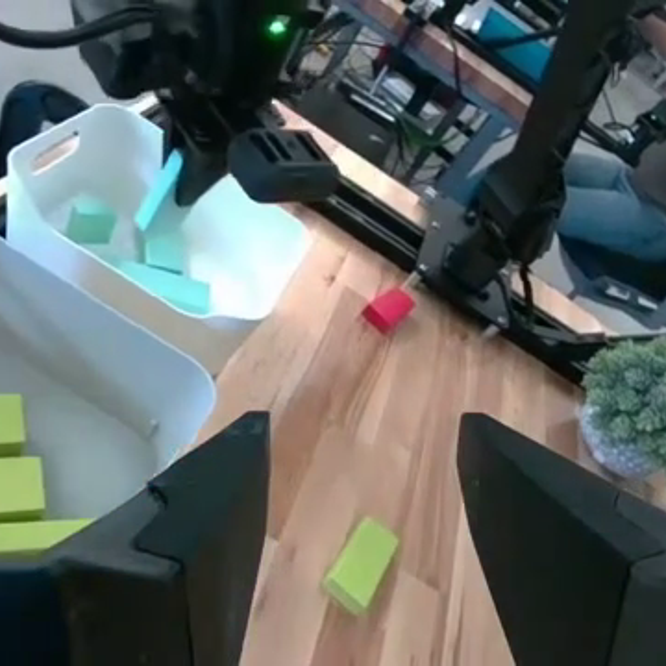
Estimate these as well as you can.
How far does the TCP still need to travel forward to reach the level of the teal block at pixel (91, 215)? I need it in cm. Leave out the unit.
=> 36.5
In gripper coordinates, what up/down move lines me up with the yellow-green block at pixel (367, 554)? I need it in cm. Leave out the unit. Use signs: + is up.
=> -21.9
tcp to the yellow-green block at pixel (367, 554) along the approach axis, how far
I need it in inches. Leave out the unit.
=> 9.2
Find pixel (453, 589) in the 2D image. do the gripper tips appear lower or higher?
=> higher
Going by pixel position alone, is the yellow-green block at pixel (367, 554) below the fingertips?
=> yes
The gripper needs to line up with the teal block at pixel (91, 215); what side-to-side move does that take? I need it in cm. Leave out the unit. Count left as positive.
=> +18.7
